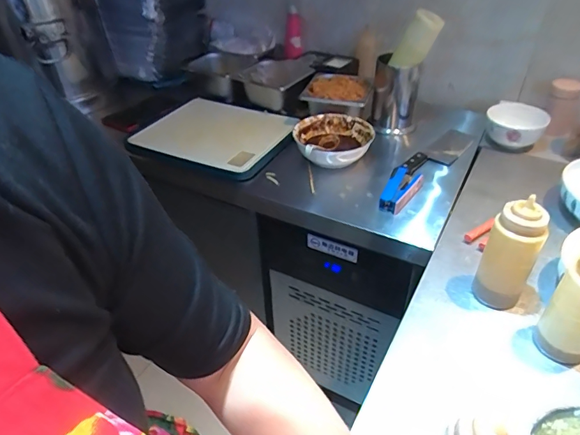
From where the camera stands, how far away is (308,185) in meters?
0.87

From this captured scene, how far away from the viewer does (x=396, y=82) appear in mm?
1024

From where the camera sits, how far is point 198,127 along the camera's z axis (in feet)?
4.24

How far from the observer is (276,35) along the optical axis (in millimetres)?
1251

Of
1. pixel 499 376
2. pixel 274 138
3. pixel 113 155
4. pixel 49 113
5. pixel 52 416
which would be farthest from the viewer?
pixel 274 138

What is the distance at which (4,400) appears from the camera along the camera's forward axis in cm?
15.9

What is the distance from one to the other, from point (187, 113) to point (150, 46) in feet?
0.68

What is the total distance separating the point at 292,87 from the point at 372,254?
0.48m

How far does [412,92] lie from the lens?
1087 mm

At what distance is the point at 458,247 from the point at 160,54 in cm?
101.2

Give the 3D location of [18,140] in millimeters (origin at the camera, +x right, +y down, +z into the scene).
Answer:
(-115, -33, 182)

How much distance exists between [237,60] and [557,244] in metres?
0.91

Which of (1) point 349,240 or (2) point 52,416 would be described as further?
(1) point 349,240

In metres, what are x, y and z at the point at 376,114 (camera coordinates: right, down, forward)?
(0.214, -0.256, 1.069)

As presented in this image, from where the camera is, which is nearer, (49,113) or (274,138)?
(49,113)

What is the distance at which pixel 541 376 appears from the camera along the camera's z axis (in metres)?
0.57

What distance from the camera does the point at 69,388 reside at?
0.589 ft

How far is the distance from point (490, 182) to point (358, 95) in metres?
0.35

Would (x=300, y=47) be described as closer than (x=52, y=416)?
No

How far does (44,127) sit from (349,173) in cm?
77.5

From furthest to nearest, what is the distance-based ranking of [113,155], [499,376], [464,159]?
[464,159], [499,376], [113,155]

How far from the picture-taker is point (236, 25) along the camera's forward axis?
1.30 metres

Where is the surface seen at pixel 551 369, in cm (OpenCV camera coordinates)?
(35.0, 20.4, 57.5)
